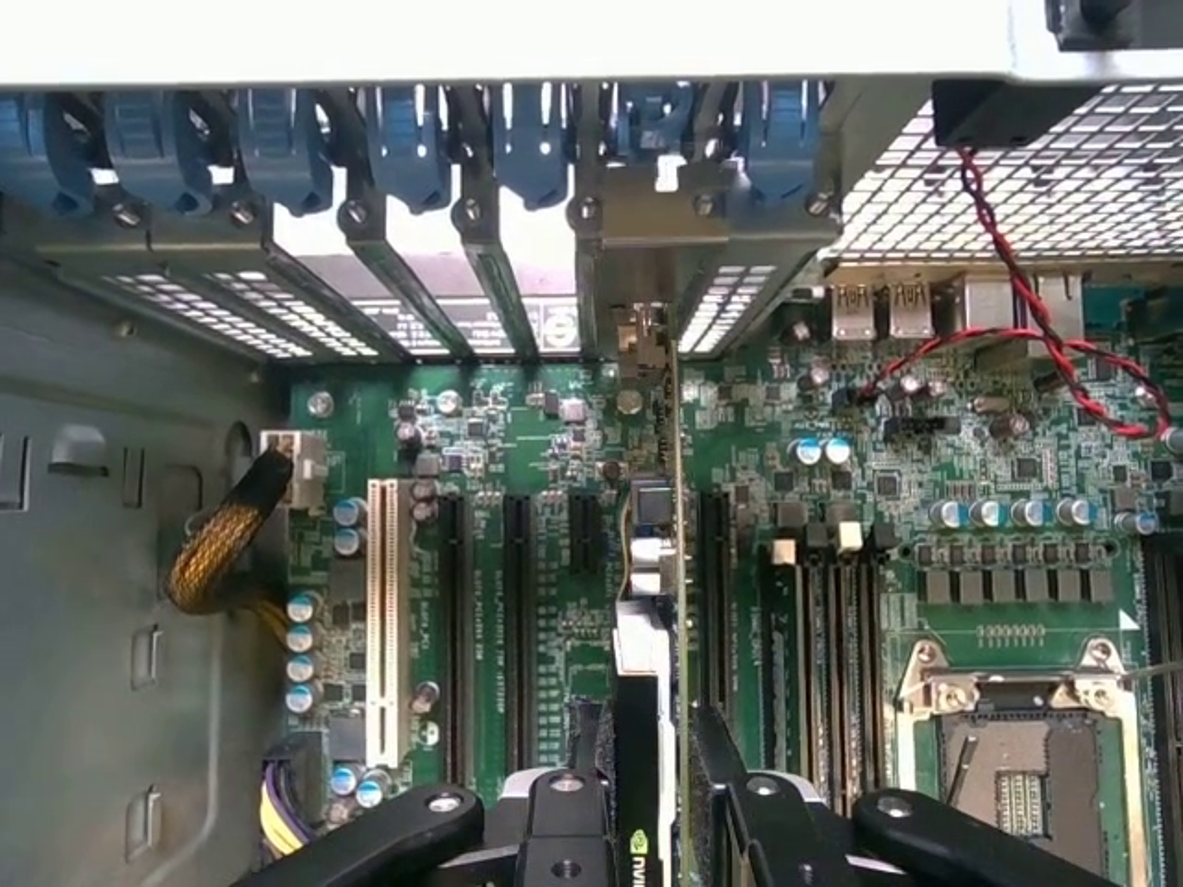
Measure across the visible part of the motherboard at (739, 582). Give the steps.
Physical span ≈ 27.6 cm
Edges: (291, 550), (1148, 613)
Span in pixels = √((1148 − 291)² + (613 − 550)²) = 859 px
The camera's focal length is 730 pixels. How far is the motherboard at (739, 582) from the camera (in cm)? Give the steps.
Distance = focal length × physical span ÷ span in pixels = 730 × 27.6 ÷ 859 = 23.5 cm
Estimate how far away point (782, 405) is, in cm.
23.6
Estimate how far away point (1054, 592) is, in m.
0.229
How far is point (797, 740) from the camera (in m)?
0.228
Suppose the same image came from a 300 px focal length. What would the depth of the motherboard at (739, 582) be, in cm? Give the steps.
Distance = focal length × physical span ÷ span in pixels = 300 × 27.6 ÷ 859 = 9.6 cm
